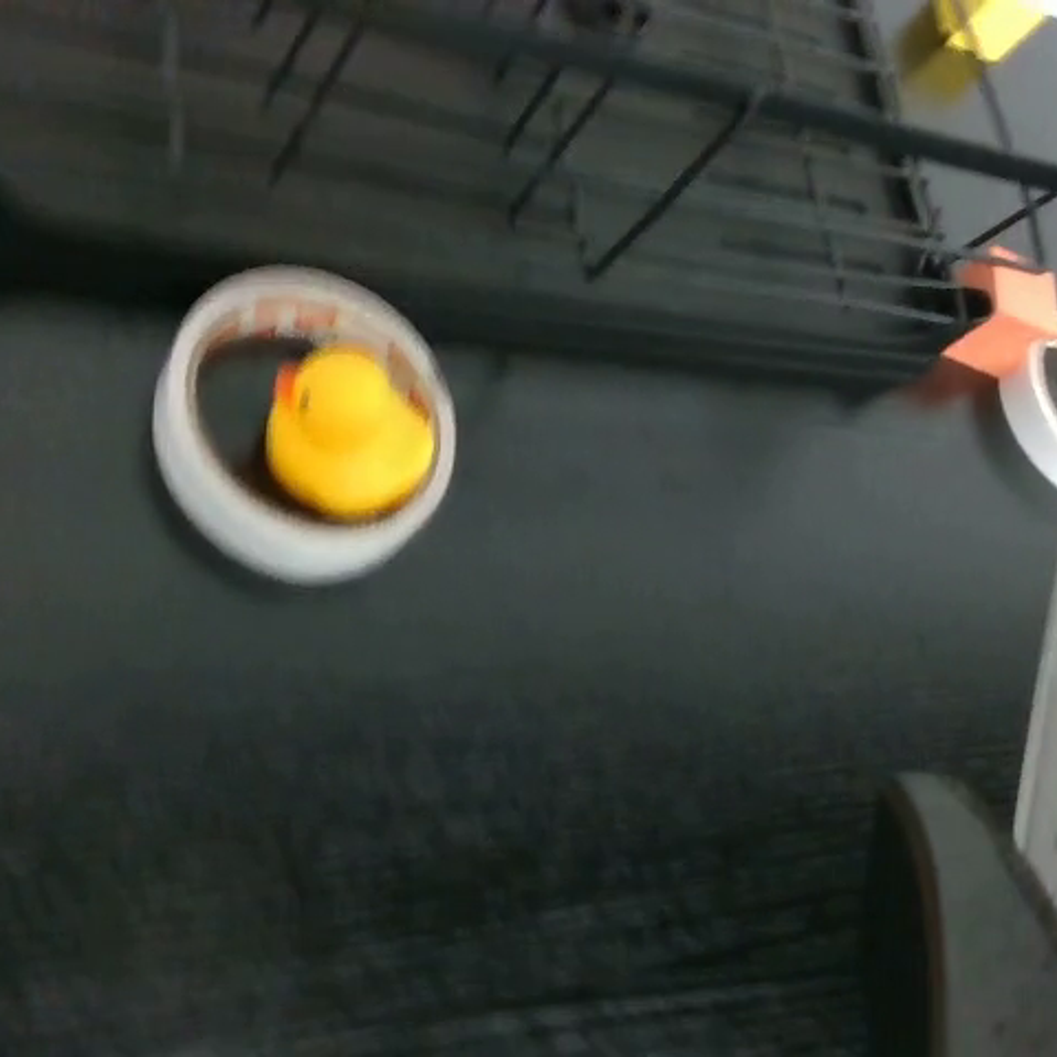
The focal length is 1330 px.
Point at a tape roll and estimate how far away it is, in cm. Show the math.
Position in the image: (307, 551)
Endpoints: (190, 312), (413, 535)
Apparent size = √((413 - 190)² + (535 - 312)²) = 315 px
True size ≈ 10.1 cm
Depth = focal length · true size / apparent size = 1330 · 10.1 / 315 = 42.6 cm
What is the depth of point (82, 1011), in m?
0.343
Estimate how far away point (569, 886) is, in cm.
41.4
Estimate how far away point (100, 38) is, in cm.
45.7
